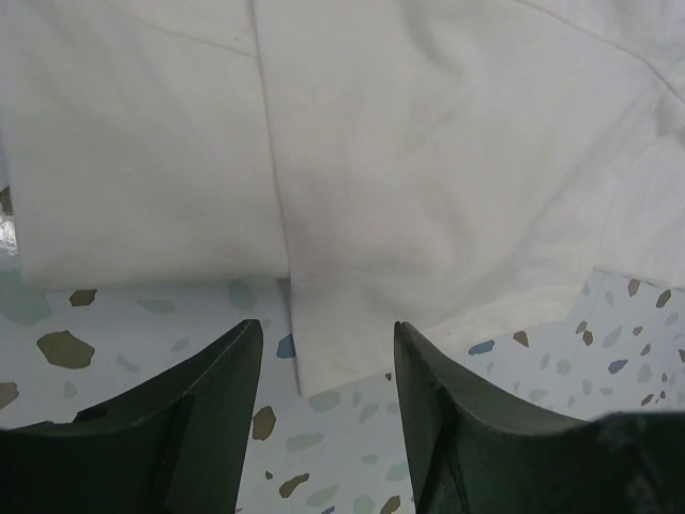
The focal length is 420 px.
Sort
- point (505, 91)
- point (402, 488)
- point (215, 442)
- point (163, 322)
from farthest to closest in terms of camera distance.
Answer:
point (402, 488), point (505, 91), point (163, 322), point (215, 442)

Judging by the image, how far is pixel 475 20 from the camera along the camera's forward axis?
7.71 inches

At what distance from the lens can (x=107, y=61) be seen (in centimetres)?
15.1

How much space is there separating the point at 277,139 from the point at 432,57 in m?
0.083

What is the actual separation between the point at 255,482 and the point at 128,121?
0.620 ft

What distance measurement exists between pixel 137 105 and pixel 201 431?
0.423 feet

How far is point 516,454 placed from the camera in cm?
4.6

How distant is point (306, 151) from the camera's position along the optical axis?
7.29 inches

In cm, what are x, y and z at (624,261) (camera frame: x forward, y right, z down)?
(28.1, 18.7, 0.1)

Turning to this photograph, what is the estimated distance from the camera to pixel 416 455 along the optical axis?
103mm

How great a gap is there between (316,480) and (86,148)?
20.5 cm

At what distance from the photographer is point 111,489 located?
0.182 feet

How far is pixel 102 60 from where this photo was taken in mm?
150

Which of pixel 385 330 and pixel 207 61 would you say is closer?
pixel 207 61

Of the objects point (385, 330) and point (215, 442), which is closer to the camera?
point (215, 442)

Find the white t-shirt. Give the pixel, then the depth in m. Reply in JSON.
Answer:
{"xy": [332, 353], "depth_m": 0.219}

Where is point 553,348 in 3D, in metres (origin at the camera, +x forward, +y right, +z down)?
(0.280, 0.138, 0.060)

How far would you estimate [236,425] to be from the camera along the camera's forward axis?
11.2cm
